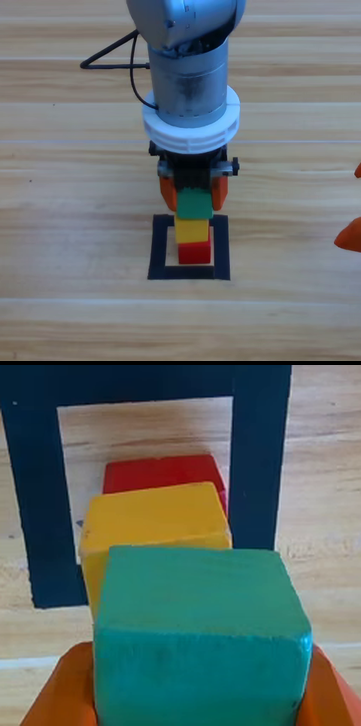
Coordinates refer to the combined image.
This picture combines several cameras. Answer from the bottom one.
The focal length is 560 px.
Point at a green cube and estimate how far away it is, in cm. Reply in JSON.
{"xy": [200, 668], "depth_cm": 10.7}
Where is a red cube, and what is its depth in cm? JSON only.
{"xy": [163, 474], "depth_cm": 19.2}
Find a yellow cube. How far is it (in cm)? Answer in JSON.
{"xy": [154, 528], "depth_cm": 14.6}
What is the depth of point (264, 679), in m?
0.11
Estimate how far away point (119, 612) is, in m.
0.11
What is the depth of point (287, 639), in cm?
10.4
